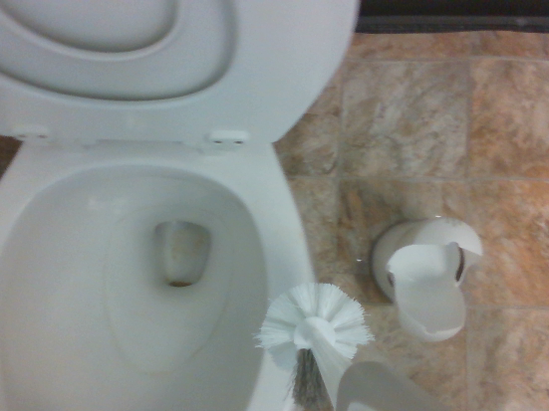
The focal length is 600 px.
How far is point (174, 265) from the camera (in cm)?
85.3
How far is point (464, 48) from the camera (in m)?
1.016
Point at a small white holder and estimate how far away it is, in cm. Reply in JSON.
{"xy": [423, 258], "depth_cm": 87.4}
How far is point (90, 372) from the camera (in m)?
0.693
